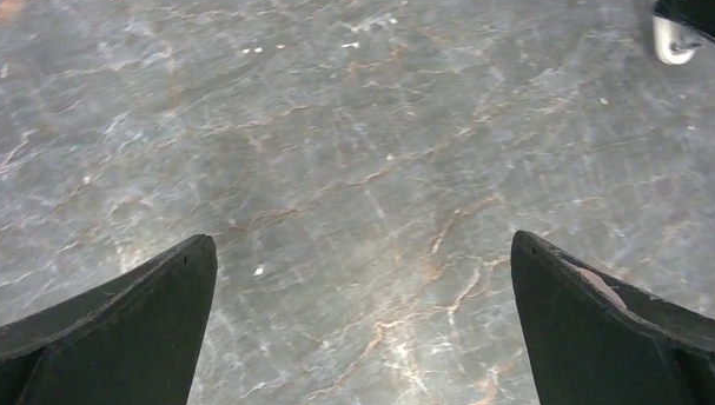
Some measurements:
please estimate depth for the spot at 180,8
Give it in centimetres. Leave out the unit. 29.6
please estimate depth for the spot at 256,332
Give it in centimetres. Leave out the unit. 29.7
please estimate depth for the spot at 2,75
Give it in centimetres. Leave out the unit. 27.3
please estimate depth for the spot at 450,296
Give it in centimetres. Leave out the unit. 32.5
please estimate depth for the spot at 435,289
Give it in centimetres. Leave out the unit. 32.3
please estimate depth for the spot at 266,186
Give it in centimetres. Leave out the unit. 30.3
